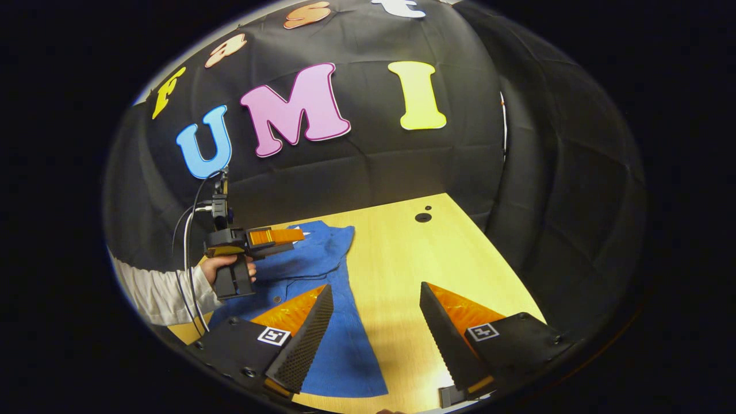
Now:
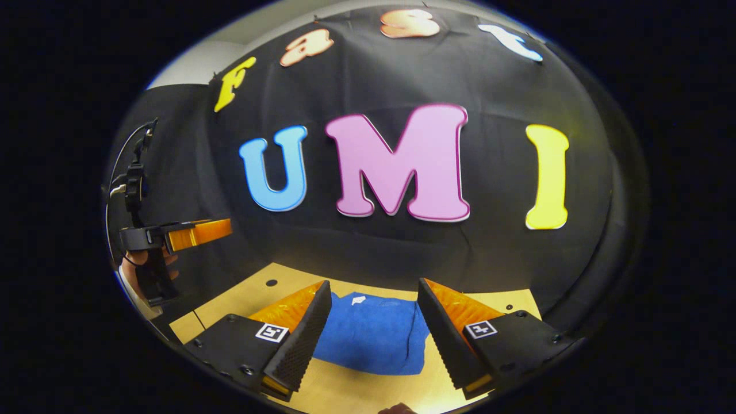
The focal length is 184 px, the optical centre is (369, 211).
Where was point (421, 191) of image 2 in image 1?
[311, 121]
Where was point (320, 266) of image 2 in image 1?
[259, 213]
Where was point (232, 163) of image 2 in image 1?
[170, 153]
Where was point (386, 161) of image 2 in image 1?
[284, 109]
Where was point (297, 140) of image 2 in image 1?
[220, 115]
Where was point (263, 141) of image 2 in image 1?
[195, 126]
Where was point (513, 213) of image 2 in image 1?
[387, 121]
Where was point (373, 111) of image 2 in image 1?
[272, 80]
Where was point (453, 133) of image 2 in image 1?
[326, 79]
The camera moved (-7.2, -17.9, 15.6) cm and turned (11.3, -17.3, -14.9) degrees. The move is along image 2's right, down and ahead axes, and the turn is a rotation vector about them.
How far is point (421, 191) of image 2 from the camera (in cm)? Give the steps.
Match in image 1: (311, 121)
Lens distortion: too large to triangulate
Depth by eye ~ 42.9 cm
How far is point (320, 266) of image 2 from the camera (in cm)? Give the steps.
Match in image 1: (259, 213)
Lens distortion: too large to triangulate
Depth by eye ~ 67.0 cm
